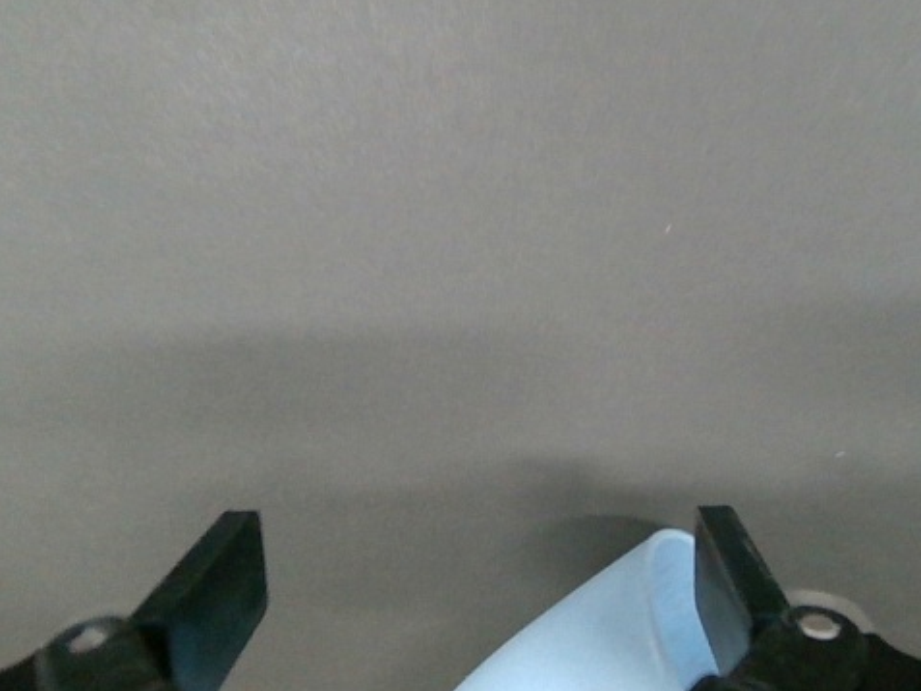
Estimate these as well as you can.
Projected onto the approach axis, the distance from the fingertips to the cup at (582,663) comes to 1.5 cm.
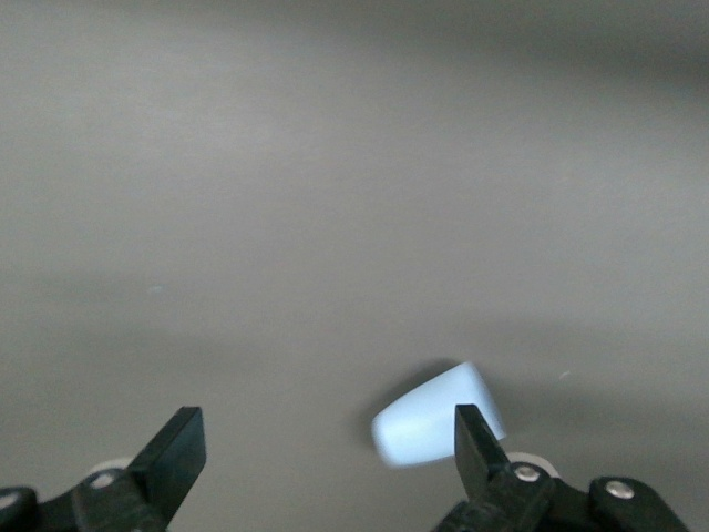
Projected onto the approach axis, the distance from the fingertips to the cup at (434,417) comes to 25.1 cm.
